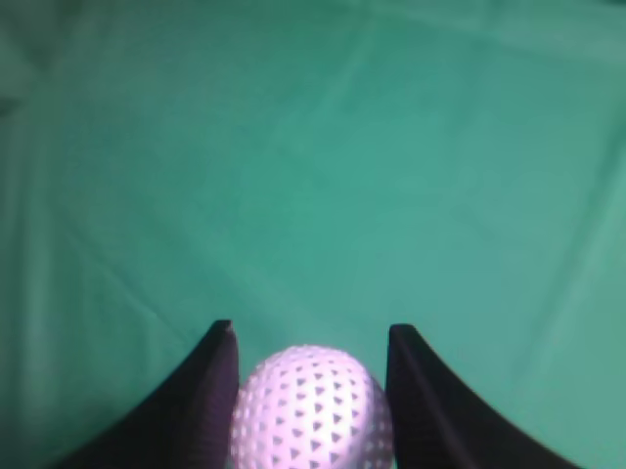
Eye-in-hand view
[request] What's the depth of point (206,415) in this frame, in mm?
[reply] Around 83 millimetres.
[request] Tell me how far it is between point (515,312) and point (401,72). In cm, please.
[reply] Close to 24.9 centimetres.
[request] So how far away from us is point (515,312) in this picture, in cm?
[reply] It's 30.5 centimetres away.
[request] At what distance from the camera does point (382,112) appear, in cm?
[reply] It's 43.8 centimetres away.
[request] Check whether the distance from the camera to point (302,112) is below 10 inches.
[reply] no
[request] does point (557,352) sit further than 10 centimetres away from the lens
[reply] yes
